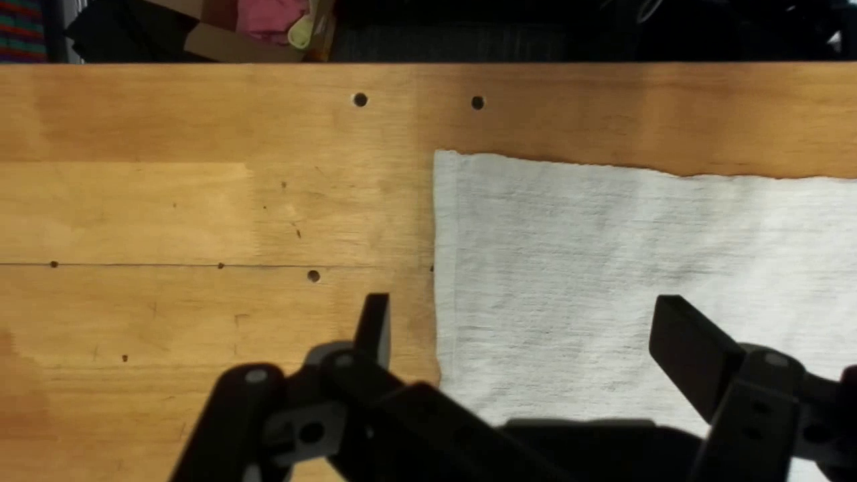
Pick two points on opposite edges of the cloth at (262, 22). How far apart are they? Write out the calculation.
Actual size ≈ 13.5 cm
Opposite edges: (237, 22), (295, 22)
Size in the image = 295 - 237 = 58 px
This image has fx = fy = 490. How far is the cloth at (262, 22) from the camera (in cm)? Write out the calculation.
Depth = focal length · actual size / size in the image = 490 · 13.5 / 58 = 114.1 cm
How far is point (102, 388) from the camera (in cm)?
39.3
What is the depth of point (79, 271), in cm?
36.9
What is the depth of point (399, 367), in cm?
38.1
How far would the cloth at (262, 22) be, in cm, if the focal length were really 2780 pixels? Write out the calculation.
Depth = focal length · actual size / size in the image = 2780 · 13.5 / 58 = 647.1 cm
